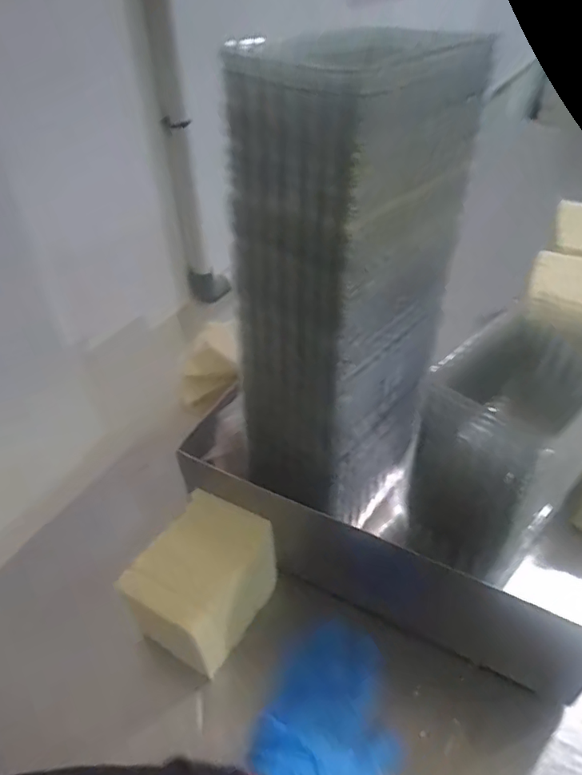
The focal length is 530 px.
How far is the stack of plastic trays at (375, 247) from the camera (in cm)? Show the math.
Opposite edges: (355, 29), (355, 527)
Physical span ≈ 45.5 cm
Span in the image = 527 − 29 = 498 px
Distance = focal length × physical span / span in the image = 530 × 45.5 / 498 = 48.4 cm
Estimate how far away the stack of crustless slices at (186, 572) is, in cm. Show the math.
Opposite edges: (248, 511), (155, 642)
Physical span ≈ 16.3 cm
Span in the image = √((248 − 155)² + (642 − 511)²) = 161 px
Distance = focal length × physical span / span in the image = 530 × 16.3 / 161 = 53.7 cm
